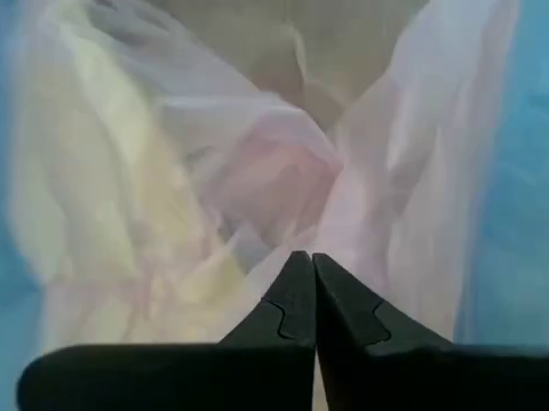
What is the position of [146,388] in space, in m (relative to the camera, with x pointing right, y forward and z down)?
(-0.012, 0.035, 0.017)

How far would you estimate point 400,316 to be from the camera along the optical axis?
6.7 cm

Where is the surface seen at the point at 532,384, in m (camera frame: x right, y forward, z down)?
(0.025, 0.035, 0.018)

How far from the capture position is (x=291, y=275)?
0.087m

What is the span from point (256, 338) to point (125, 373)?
1.09 inches

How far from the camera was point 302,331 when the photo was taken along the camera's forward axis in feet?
0.202

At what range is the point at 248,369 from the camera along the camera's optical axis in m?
0.034

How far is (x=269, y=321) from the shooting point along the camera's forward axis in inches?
2.56

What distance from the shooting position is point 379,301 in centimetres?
7.3

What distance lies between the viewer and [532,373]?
0.035 m

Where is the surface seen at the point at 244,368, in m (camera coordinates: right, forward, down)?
(-0.003, 0.034, 0.015)

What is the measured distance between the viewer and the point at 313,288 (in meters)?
0.080

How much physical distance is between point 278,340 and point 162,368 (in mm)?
27

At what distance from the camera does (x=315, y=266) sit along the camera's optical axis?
0.308 ft
